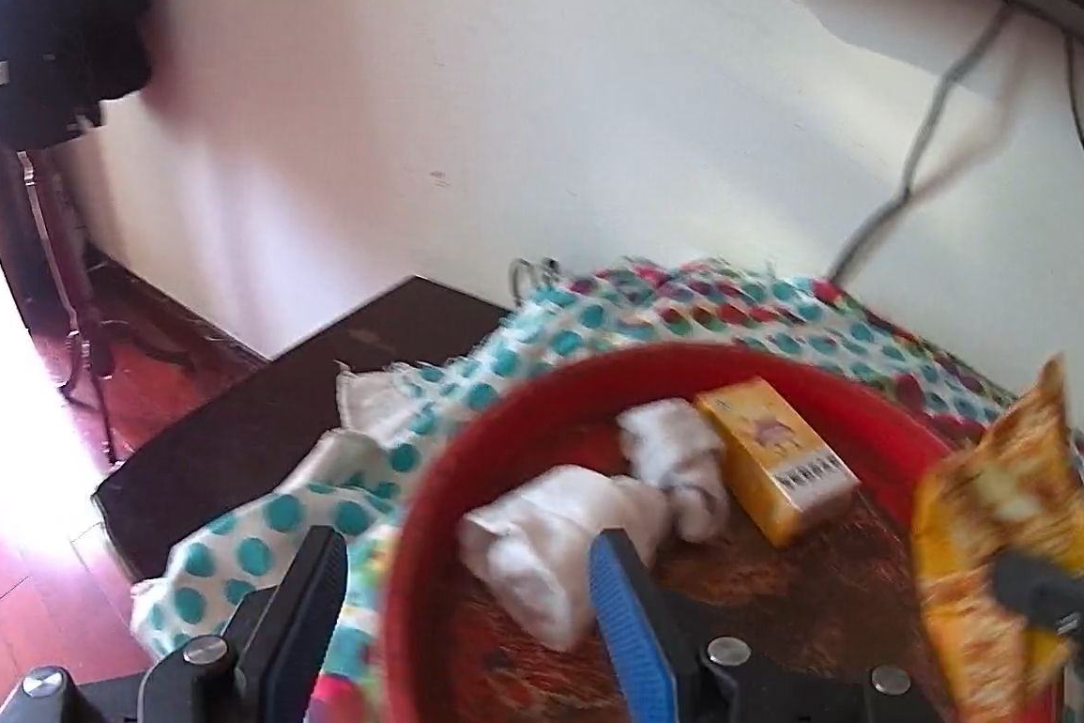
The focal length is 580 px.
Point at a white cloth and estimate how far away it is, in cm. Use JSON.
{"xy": [525, 546], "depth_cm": 19.5}
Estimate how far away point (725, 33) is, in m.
0.377
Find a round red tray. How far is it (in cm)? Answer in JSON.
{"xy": [557, 419], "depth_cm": 29.6}
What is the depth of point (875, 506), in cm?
25.8
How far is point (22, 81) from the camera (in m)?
0.644
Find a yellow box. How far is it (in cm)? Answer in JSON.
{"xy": [781, 470], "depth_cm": 24.4}
